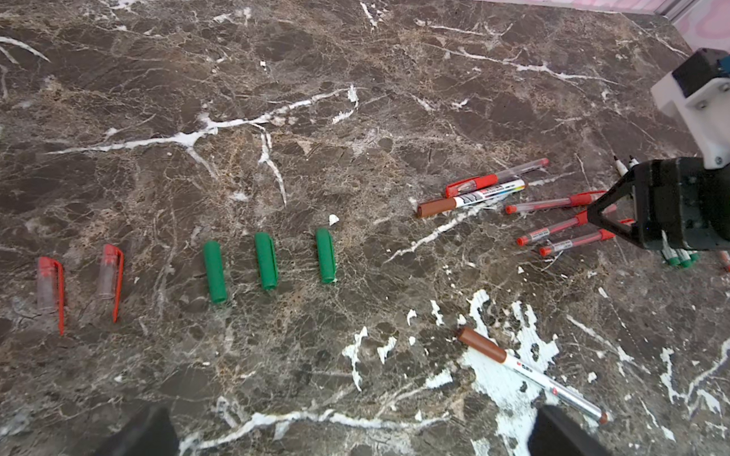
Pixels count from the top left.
Of pixel (654, 290) and pixel (612, 220), the one sitting further away is pixel (654, 290).
Between pixel (574, 267) and pixel (612, 220), the distance is 0.061 m.
Pixel (202, 243) appears at a camera distance of 0.292 m.
The real-world distance between pixel (405, 105) and pixel (202, 243) is approximately 0.254 m.
Relative to the camera, pixel (636, 403) sits at a depth of 0.363 m.
Pixel (574, 267) has a depth from the camera of 0.403 m.
In this image, the depth of pixel (696, 316) is roughly 0.430 m.
